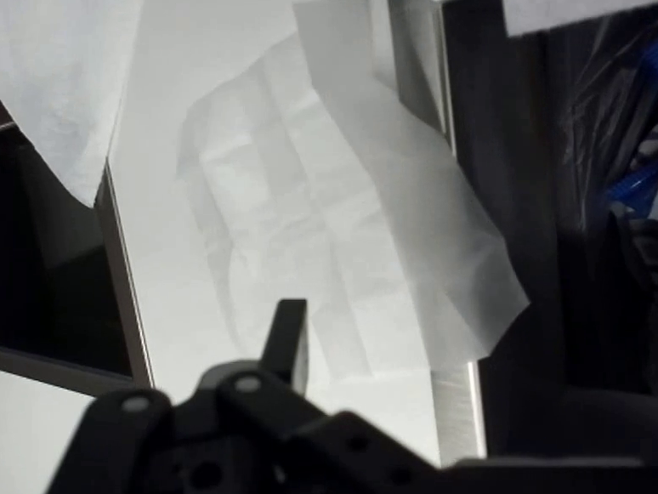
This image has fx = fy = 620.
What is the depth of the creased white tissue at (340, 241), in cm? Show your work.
Physical size: about 13.0 cm
Edges: (243, 73), (414, 368)
Apparent size = sqrt((414 - 243)^2 + (368 - 73)^2) = 341 px
Distance from the camera = focal length * physical size / apparent size = 620 * 13.0 / 341 = 23.6 cm
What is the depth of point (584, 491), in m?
0.091
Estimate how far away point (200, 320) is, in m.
0.300
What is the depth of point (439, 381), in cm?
21.6
